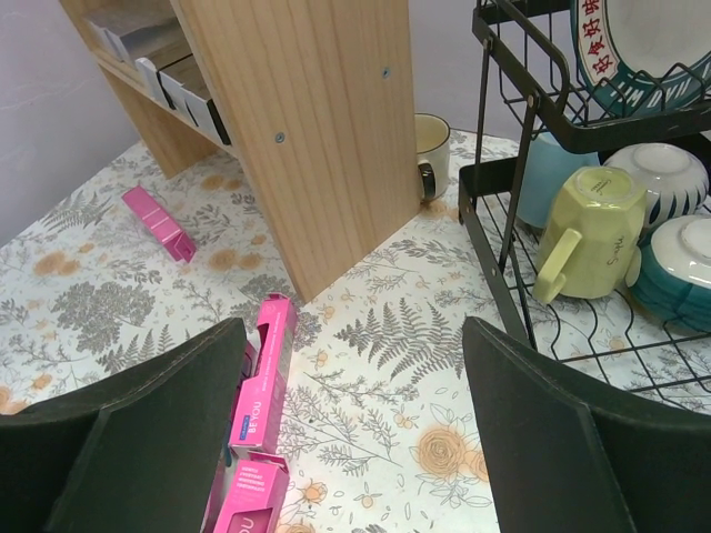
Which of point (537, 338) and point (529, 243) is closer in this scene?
point (537, 338)

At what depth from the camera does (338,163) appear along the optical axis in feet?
1.420

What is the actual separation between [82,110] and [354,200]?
23.86 inches

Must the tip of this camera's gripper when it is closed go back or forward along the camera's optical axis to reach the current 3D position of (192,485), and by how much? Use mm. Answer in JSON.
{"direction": "back", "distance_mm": 47}

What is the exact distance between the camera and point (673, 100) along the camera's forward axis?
27.7 cm

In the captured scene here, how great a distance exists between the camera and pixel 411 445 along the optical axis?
0.393 meters

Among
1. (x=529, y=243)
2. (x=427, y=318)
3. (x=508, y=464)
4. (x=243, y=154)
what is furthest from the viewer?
(x=529, y=243)

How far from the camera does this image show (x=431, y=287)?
502 millimetres

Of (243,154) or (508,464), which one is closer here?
(508,464)

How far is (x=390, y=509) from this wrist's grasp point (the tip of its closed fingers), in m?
0.281

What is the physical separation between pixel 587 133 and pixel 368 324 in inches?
11.68

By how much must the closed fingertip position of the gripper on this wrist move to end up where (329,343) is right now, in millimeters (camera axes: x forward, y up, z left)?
(326, -59, 27)

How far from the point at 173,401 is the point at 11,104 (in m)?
0.830

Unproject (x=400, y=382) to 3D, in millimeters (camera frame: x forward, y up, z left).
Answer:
(434, -110, -44)

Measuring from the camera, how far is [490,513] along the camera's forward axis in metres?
0.350

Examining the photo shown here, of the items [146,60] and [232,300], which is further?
[232,300]

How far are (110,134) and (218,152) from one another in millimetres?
248

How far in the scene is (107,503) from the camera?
6.9 cm

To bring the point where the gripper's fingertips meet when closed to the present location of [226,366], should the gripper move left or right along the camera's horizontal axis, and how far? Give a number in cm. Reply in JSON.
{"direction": "left", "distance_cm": 3.6}

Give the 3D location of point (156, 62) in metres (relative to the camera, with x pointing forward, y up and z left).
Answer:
(0.391, 0.189, 0.181)

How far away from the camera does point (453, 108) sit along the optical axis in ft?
2.195

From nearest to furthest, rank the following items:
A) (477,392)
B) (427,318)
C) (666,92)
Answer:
(477,392) < (666,92) < (427,318)

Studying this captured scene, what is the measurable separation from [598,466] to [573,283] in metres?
0.391

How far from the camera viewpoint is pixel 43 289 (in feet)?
1.982

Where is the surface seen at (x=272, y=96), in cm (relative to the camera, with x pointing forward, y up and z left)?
(34.4, 13.9, 6.6)

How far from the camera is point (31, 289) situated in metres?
0.608

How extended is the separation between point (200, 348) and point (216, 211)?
57.9 cm
